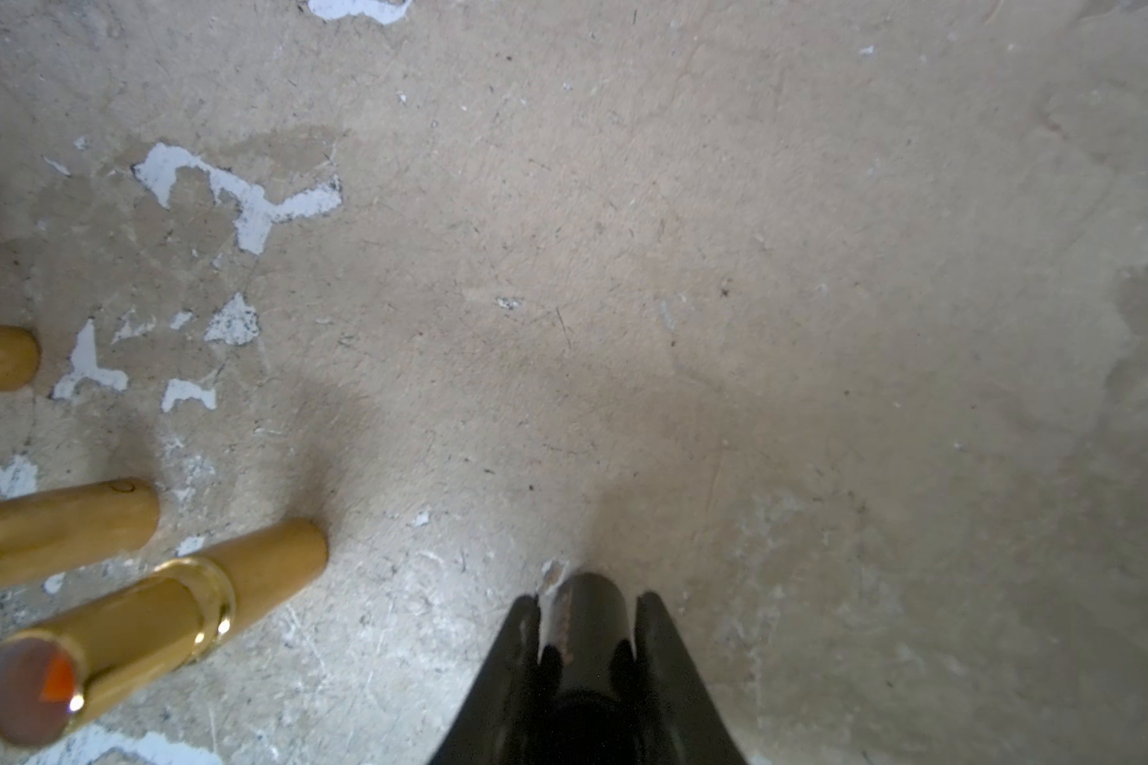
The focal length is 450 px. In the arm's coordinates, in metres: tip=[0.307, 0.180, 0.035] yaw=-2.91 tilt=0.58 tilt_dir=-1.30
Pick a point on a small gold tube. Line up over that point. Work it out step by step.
Small gold tube: at (85, 658)
Spot straight below the gripper: (584, 620)
Error right in the image ~ -0.076 m
Error up in the image ~ 0.005 m (measured parallel to the ground, though from here the point appears below the landing spot)
Image right, in the arm's axes = (cos(yaw), sin(yaw)) = (cos(-2.91), sin(-2.91)) = (-0.973, -0.230)
Image up, in the arm's axes = (-sin(yaw), cos(yaw)) = (0.230, -0.973)
Move = error right * image right + error up * image up = -0.076 * (-0.973, -0.230) + 0.005 * (0.230, -0.973) = (0.075, 0.013) m
Goal = tip + move = (0.307, 0.180) + (0.075, 0.013) = (0.382, 0.193) m
Distance to move = sqrt(0.075**2 + 0.013**2) = 0.076 m
Lined up already (within 0.02 m)? 0.076 >= 0.02, so no
